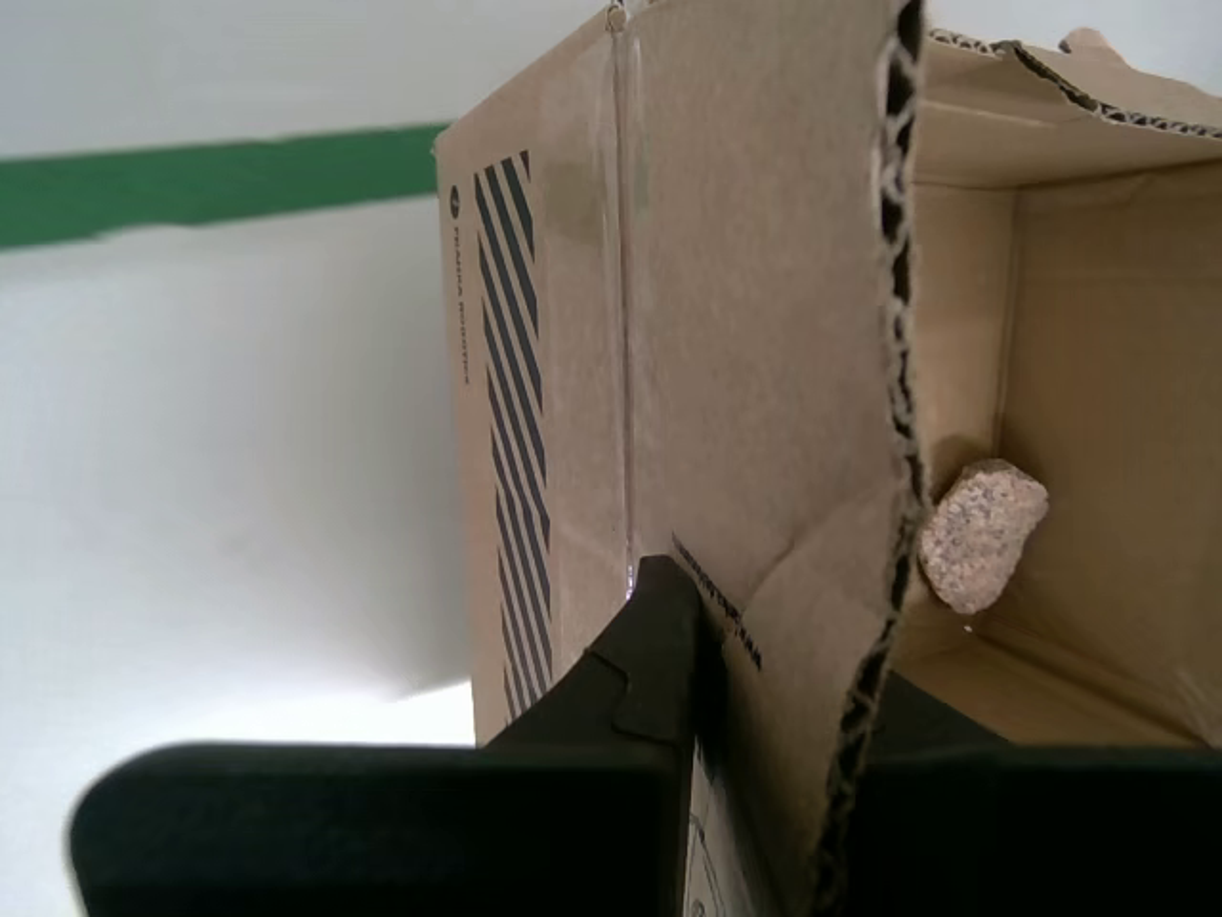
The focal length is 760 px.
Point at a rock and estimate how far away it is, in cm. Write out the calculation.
Location: (969, 545)
Edge pixels: (941, 596), (1015, 469)
Apparent span = √((1015 - 941)² + (596 - 469)²) = 147 px
True span ≈ 6.2 cm
Distance = focal length × true span / apparent span = 760 × 6.2 / 147 = 32.1 cm
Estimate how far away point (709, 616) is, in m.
0.091
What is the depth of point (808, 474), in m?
0.071
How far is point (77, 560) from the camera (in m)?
0.187
